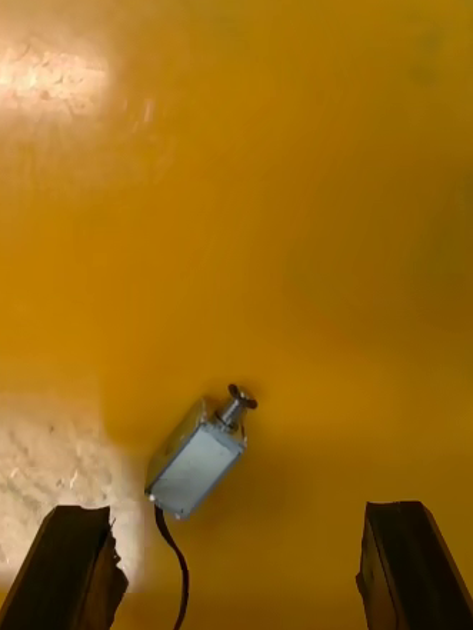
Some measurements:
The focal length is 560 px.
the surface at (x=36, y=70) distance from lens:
9.6cm
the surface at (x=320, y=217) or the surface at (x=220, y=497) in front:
the surface at (x=320, y=217)
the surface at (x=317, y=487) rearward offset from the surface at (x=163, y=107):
2.7cm
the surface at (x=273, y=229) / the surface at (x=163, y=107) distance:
3.0cm
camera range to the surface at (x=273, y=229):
10.6cm
